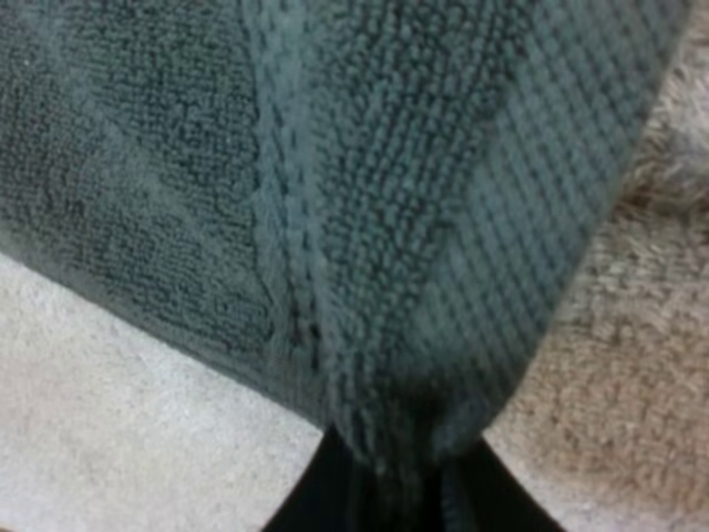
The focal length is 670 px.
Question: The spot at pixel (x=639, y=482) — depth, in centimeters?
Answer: 12.9 centimeters

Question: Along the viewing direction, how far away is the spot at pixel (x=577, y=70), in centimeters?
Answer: 9.2 centimeters

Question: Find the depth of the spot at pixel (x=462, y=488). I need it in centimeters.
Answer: 7.3 centimeters

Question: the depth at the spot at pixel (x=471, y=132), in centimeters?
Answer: 9.9 centimeters

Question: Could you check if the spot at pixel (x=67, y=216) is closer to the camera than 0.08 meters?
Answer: nope

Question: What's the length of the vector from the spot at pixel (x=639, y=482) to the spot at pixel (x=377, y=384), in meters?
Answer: 0.063 meters

